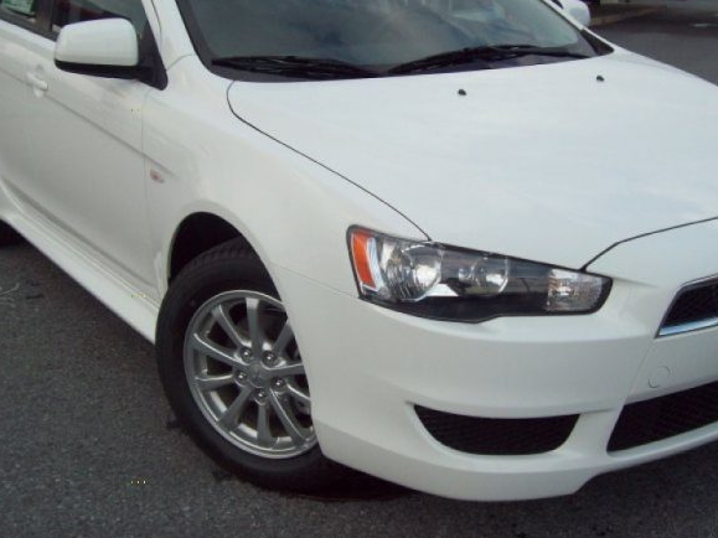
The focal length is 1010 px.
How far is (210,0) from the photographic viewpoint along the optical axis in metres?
3.28

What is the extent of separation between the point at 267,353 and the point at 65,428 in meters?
0.90

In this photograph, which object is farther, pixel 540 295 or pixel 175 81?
pixel 175 81

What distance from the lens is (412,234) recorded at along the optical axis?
7.55ft

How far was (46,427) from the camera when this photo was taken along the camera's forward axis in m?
3.26

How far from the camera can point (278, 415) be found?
275cm

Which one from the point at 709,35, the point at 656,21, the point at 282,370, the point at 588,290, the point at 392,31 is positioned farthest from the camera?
the point at 656,21

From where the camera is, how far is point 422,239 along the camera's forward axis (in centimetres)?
229

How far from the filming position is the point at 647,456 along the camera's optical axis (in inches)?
95.3

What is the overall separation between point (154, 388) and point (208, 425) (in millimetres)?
688

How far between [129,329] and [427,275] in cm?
206

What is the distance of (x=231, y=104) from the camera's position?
9.38 feet

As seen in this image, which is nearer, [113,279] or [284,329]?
[284,329]

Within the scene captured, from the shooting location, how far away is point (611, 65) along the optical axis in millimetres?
3531

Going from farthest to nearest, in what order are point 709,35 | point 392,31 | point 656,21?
1. point 656,21
2. point 709,35
3. point 392,31

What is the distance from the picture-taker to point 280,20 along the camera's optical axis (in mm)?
3278

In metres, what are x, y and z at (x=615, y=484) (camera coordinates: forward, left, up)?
(2.86, -0.73, -0.61)

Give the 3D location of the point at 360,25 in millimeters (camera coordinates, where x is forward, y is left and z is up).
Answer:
(3352, -4, 817)

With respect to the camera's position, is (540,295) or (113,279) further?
(113,279)

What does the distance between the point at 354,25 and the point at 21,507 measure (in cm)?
181

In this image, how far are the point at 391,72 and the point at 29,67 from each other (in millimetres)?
1643

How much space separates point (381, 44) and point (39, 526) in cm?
179

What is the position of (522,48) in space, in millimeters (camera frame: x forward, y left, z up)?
(3530, -579, 779)
